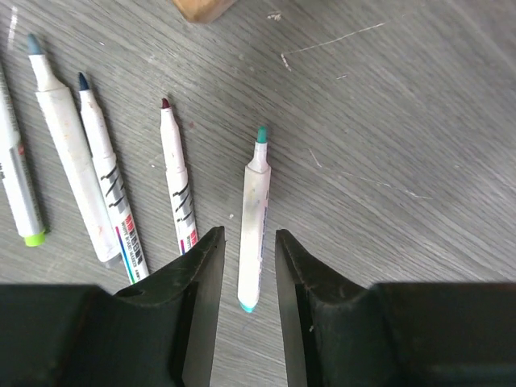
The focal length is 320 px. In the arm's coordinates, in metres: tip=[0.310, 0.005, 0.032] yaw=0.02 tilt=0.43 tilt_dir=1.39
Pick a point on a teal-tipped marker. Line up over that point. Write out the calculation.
Teal-tipped marker: at (255, 218)
Spot straight below the gripper: (246, 217)
Gap right in the image ≈ 0.004 m
Gap up in the image ≈ 0.000 m
Image right, in the arm's axes = (cos(yaw), sin(yaw)) = (cos(0.02), sin(0.02)) = (1.000, 0.020)
Image up, in the arm's axes = (-sin(yaw), cos(yaw)) = (-0.020, 1.000)
Move = gap right × image right + gap up × image up = 0.004 × (1.000, 0.020) + 0.000 × (-0.020, 1.000) = (0.004, 0.000) m
Goal = tip + move = (0.310, 0.005) + (0.004, 0.000) = (0.314, 0.005) m
Distance to move = √(0.004² + 0.000²) = 0.004 m
Already lined up (within 0.02 m)? 0.004 < 0.02, so yes
